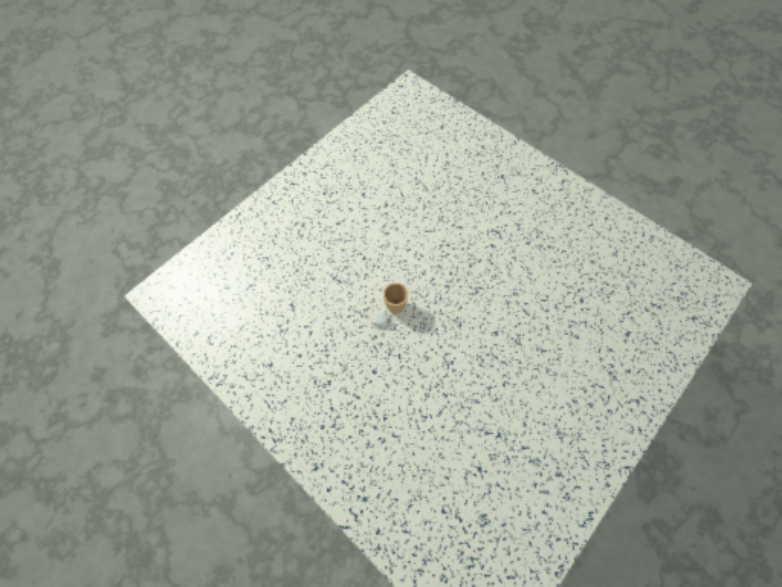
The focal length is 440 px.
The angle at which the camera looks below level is 66°.
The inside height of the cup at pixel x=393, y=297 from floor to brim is 67 mm.
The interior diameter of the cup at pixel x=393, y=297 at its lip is 47 mm.
